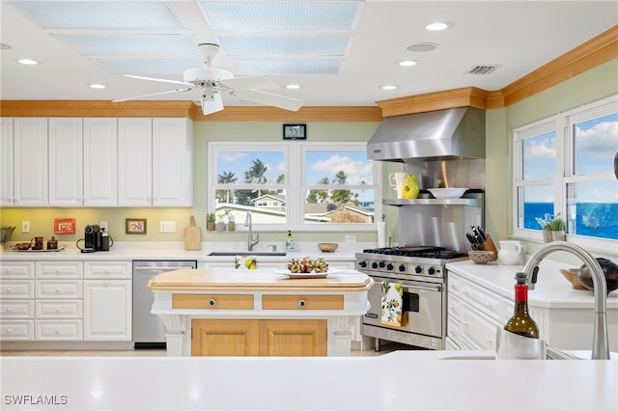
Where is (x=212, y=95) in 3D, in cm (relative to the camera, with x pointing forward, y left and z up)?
(318, 57, 65)

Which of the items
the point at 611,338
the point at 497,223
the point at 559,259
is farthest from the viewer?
the point at 497,223

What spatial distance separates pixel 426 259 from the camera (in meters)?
4.68

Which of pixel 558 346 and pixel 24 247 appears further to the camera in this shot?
pixel 24 247

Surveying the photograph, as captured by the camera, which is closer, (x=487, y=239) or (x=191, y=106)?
(x=487, y=239)

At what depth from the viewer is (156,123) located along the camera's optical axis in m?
5.63

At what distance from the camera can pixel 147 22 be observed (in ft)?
10.1

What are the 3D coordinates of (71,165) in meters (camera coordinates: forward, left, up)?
(5.63, 2.47, 0.42)

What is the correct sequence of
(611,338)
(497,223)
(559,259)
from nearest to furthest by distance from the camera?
(611,338) < (559,259) < (497,223)

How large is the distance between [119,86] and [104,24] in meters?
1.81

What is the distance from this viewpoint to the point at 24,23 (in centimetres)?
316

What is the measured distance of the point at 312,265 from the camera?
11.9ft

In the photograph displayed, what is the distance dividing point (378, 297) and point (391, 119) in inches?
70.9

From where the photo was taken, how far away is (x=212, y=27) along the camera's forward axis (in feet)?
10.4

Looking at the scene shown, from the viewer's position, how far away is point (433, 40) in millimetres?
3402

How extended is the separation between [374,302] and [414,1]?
2998 mm

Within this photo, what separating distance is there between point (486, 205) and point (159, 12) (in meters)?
3.53

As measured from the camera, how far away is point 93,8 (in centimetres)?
288

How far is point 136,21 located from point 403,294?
3132 mm

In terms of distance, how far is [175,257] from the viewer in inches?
208

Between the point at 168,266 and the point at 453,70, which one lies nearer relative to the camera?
the point at 453,70

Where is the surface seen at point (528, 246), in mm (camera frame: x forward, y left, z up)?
(4617, -1875, -350)

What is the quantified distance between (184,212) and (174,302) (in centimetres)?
276
